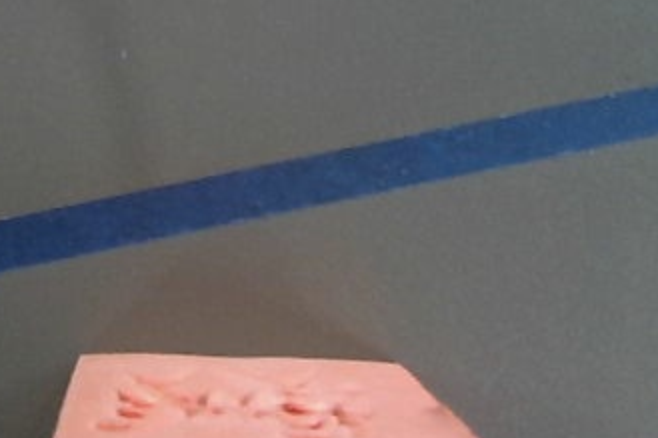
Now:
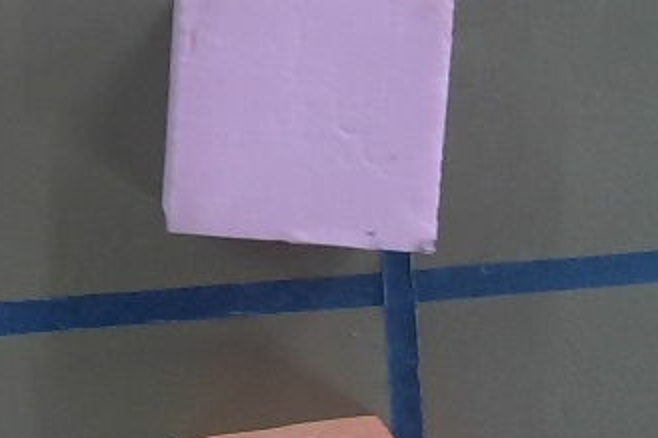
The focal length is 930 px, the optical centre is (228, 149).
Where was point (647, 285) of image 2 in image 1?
[121, 251]
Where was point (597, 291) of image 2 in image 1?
[36, 272]
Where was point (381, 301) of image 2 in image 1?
out of view
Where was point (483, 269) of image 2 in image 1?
out of view
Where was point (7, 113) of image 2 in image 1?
out of view
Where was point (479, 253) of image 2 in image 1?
out of view
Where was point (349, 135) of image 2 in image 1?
out of view
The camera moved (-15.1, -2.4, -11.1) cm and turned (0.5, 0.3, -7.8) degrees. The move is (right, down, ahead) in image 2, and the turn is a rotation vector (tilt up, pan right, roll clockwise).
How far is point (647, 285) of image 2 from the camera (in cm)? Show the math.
Match in image 1: (121, 251)
Lens distortion: small
With the camera's turn undone = (121, 251) rotated by (-0.5, -0.3, 7.8) degrees = (103, 243)
Parallax in x = 103 - 647 = -544 px
Pixels from centre = 103 - 228 = -125 px
Depth = (focal length * move right - pixels from centre * move ahead) / parallax = (930 * (-15.1) - (-125) * (-11.1)) / (-544) = (-14043 - 1387.5) / (-544) = -15430.5 / (-544) = 28.4 cm
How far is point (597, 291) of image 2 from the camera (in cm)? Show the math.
Match in image 1: (36, 272)
Lens distortion: small
With the camera's turn undone = (36, 272) rotated by (-0.5, -0.3, 7.8) degrees = (15, 253)
Parallax in x = 15 - 597 = -582 px
Pixels from centre = 15 - 228 = -213 px
Depth = (focal length * move right - pixels from centre * move ahead) / parallax = (930 * (-15.1) - (-213) * (-11.1)) / (-582) = (-14043 - 2364.3) / (-582) = -16407.3 / (-582) = 28.2 cm
